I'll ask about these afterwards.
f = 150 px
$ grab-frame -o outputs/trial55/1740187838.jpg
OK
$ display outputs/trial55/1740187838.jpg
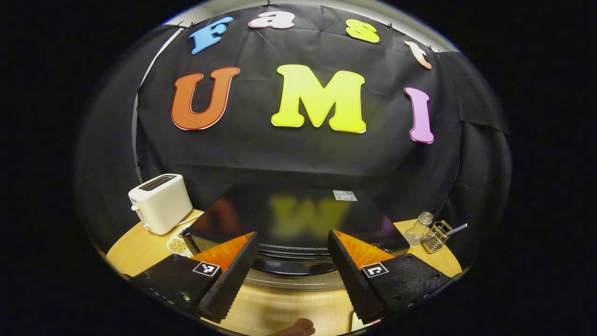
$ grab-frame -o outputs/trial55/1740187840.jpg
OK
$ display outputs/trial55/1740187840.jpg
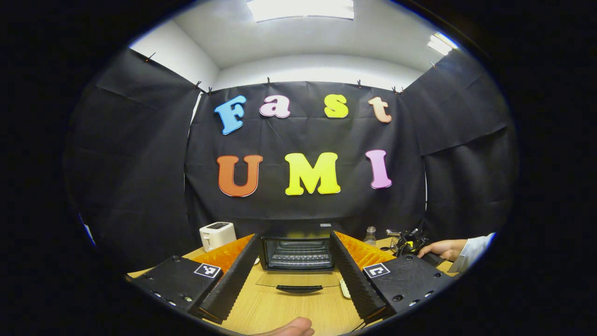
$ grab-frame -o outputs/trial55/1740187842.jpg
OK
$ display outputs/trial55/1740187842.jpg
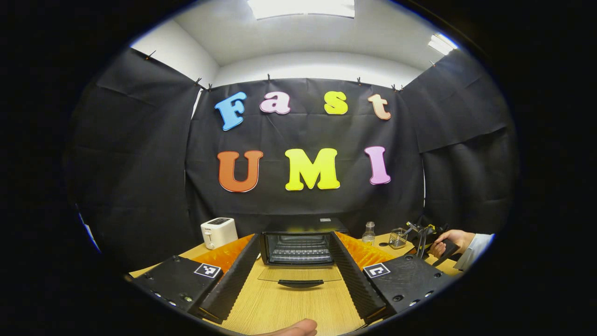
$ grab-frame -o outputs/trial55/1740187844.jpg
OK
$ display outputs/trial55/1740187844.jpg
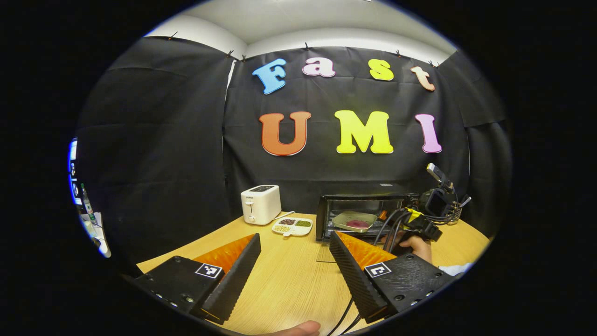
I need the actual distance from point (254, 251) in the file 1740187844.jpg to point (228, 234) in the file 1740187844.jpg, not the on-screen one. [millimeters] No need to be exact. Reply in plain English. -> They're about 457 mm apart.
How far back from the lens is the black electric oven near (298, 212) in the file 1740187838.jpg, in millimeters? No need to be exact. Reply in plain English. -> The black electric oven near (298, 212) in the file 1740187838.jpg sits about 219 mm away.
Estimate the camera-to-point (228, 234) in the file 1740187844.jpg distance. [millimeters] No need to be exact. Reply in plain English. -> It's roughly 472 mm from the lens.
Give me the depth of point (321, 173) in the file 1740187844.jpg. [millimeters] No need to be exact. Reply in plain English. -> Maybe 777 mm.
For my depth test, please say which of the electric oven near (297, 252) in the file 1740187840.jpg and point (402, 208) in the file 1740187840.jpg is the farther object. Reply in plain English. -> Point (402, 208) in the file 1740187840.jpg, by depth.
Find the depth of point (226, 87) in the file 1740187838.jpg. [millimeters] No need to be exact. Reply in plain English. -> It's 412 mm away.
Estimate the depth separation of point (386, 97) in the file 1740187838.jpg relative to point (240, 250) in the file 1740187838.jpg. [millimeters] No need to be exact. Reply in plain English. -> Roughly 346 mm farther from the camera.
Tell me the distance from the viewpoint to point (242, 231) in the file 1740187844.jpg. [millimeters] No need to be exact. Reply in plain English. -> I'd say 515 mm.
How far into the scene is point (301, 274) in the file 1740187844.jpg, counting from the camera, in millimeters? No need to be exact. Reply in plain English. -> The depth is 291 mm.
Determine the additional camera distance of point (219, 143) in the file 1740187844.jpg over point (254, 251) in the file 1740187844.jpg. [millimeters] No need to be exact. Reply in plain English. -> It's 668 mm farther away.
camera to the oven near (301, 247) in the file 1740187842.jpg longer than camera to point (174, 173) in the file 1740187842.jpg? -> No.
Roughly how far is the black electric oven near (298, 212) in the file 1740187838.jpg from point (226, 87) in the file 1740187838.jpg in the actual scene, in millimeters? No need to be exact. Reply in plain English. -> Estimated: 518 mm.
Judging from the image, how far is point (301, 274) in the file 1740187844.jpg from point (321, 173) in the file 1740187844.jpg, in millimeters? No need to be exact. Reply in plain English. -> It's about 572 mm.
